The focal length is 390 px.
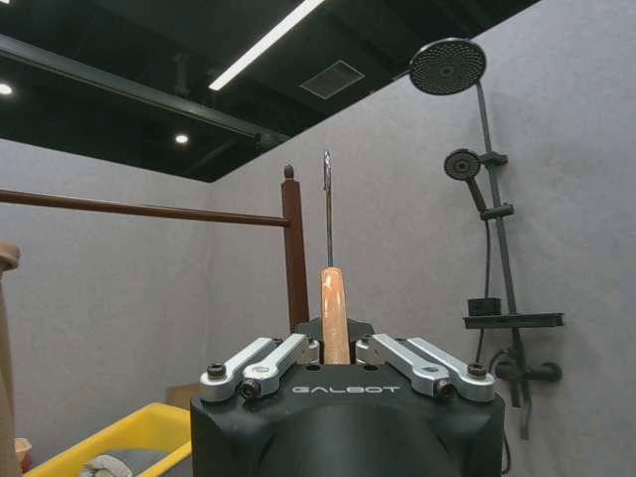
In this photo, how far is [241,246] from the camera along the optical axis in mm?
2540

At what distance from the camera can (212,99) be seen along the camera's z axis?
492.3cm

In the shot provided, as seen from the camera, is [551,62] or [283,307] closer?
[551,62]

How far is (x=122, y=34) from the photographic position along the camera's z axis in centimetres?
389.8

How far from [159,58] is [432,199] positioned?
3.93 metres

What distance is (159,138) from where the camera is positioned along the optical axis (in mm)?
6030

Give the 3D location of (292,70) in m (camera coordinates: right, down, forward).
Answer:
(-0.204, -1.789, 4.067)

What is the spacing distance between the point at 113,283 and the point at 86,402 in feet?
2.21

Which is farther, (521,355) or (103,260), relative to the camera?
(103,260)

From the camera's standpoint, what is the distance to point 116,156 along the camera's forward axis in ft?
18.37

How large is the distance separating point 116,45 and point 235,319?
3.35 metres

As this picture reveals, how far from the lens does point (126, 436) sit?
1.95 meters

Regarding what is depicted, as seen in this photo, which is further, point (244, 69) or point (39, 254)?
point (244, 69)

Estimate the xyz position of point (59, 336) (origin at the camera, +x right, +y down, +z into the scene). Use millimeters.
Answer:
(-1379, 527, 2099)

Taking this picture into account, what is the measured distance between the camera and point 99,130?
5.57 meters

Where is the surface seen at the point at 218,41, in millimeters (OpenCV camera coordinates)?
(-875, -1856, 3600)

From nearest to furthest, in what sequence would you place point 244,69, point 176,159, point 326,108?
1. point 244,69
2. point 326,108
3. point 176,159

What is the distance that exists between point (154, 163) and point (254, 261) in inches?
172.89

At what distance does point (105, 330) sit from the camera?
226.3 cm

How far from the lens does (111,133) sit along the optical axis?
5681 mm

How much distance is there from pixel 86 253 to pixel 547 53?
2.43 metres

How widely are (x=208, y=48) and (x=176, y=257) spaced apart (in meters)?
2.21

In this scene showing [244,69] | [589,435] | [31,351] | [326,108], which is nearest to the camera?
[589,435]
